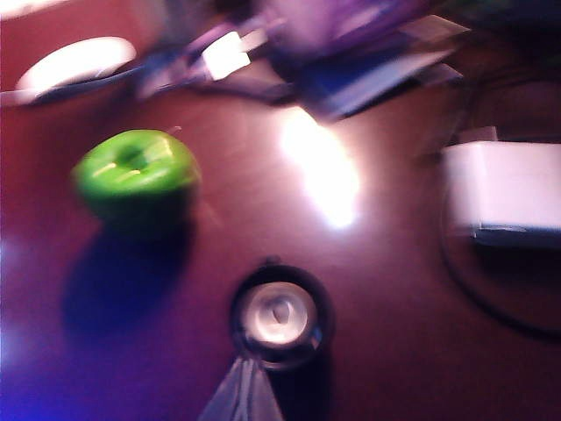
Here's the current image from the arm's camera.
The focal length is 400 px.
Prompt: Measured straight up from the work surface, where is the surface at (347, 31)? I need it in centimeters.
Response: 4.9 cm.

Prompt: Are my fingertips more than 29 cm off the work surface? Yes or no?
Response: No.

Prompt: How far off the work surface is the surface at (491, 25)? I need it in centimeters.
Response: 3.1 cm.

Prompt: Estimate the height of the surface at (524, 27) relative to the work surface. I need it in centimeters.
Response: 3.1 cm.

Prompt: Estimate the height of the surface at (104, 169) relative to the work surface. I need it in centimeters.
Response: 6.8 cm.

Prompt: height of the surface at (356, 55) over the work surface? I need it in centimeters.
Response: 1.8 cm.

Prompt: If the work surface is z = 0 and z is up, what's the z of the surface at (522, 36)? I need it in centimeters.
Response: 2.4 cm.

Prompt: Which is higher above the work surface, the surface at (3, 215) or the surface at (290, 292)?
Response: The surface at (290, 292).

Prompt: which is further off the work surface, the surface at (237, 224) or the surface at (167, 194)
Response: The surface at (167, 194).

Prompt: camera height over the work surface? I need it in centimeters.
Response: 27.2 cm.

